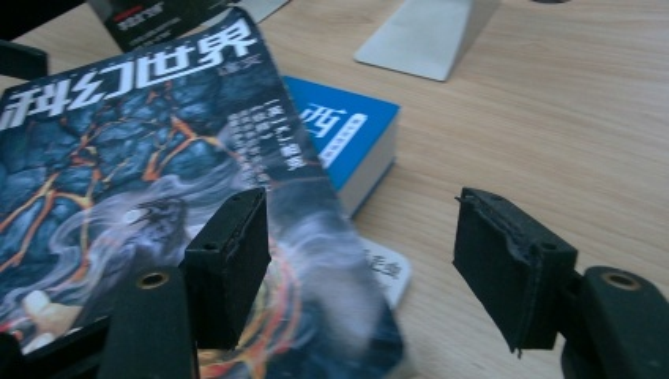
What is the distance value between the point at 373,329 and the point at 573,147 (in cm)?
18.0

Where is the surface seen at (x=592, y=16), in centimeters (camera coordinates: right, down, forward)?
(21.7, -14.5, 28.6)

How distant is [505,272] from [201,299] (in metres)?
0.064

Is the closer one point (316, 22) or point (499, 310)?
point (499, 310)

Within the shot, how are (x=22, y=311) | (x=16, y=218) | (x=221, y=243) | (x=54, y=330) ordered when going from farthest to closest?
1. (x=16, y=218)
2. (x=22, y=311)
3. (x=54, y=330)
4. (x=221, y=243)

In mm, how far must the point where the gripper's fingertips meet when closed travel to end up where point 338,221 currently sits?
23

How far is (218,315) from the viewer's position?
6.8 cm

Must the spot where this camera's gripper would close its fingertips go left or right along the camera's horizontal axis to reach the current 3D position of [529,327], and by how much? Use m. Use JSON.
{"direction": "right", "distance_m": 0.031}

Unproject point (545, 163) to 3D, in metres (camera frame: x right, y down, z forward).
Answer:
(0.126, -0.015, 0.203)

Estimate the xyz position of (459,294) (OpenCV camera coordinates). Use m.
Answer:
(0.061, 0.051, 0.165)

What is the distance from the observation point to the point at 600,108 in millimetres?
223

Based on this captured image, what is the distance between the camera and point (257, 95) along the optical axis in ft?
0.632

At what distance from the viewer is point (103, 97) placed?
21.5 centimetres

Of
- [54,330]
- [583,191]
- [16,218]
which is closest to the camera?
[54,330]

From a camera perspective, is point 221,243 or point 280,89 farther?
point 280,89

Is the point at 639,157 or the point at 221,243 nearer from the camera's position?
the point at 221,243

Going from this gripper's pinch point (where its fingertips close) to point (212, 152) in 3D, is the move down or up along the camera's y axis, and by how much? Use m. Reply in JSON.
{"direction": "up", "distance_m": 0.025}

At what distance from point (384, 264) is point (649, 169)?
16.2 cm

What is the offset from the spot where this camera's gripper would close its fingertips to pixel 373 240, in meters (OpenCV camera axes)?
(0.013, 0.022, 0.076)

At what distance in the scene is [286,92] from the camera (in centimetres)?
19.1

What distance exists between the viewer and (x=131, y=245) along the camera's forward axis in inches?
5.61

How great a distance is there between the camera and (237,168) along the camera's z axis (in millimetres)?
160

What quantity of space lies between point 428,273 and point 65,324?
5.87 inches

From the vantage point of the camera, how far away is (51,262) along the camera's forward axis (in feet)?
0.468

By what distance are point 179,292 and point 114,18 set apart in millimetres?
368

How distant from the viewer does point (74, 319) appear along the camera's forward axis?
110 millimetres

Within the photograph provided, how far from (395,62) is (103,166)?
8.67 inches
